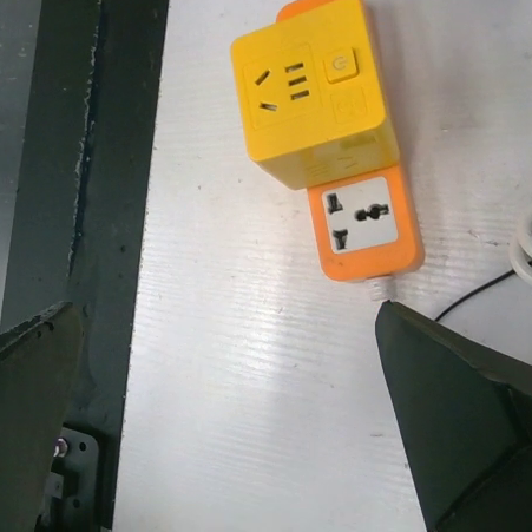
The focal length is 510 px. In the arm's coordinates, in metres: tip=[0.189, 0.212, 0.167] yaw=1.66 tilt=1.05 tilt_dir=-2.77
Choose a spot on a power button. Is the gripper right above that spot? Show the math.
Power button: at (339, 60)
Going straight down, the gripper lands at: (349, 310)
Error right in the picture ≈ 0.021 m
Error up in the picture ≈ 0.100 m
Picture right, in the arm's axes = (cos(yaw), sin(yaw)) = (cos(1.66), sin(1.66)) = (-0.089, 0.996)
Picture up, in the arm's axes = (-sin(yaw), cos(yaw)) = (-0.996, -0.089)
Move = error right · picture right + error up · picture up = 0.021 · (-0.089, 0.996) + 0.100 · (-0.996, -0.089) = (-0.101, 0.012) m
Target = tip + move = (0.189, 0.212) + (-0.101, 0.012) = (0.088, 0.224) m
Distance to move = √((-0.101)² + 0.012²) = 0.102 m
Lined up (within 0.02 m)? 0.102 ≥ 0.02, so no
